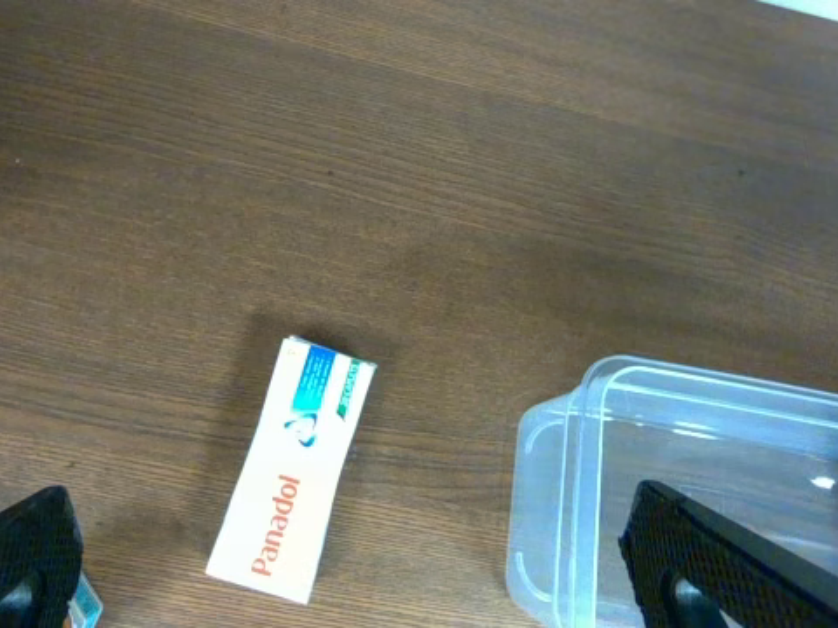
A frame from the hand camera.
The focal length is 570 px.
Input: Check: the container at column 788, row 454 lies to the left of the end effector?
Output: no
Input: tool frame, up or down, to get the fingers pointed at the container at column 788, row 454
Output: down
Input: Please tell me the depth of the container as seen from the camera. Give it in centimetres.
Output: 35.2 cm
